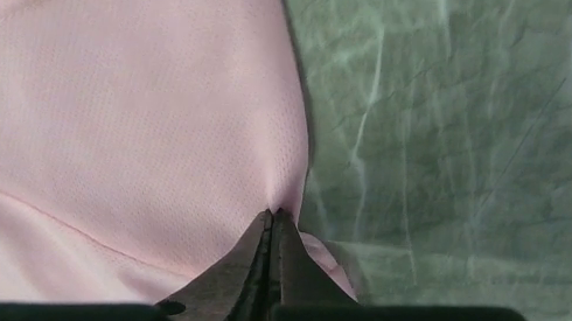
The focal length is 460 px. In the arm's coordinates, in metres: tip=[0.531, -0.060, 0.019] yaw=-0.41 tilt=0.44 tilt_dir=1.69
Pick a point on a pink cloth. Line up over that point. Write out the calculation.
Pink cloth: pixel (106, 113)
Spot straight below the gripper: (274, 220)
Offset right in the picture ≈ -0.053 m
Offset up in the picture ≈ 0.032 m
Picture right, in the arm's axes = (cos(yaw), sin(yaw)) = (cos(-0.41), sin(-0.41)) = (0.917, -0.399)
Picture up, in the arm's axes = (-sin(yaw), cos(yaw)) = (0.399, 0.917)
Move = offset right × picture right + offset up × picture up = -0.053 × (0.917, -0.399) + 0.032 × (0.399, 0.917) = (-0.036, 0.050) m
Target = tip + move = (0.531, -0.060) + (-0.036, 0.050) = (0.495, -0.010) m
Distance to move = √((-0.036)² + 0.050²) = 0.062 m
Already lined up (within 0.02 m)? 0.062 ≥ 0.02, so no
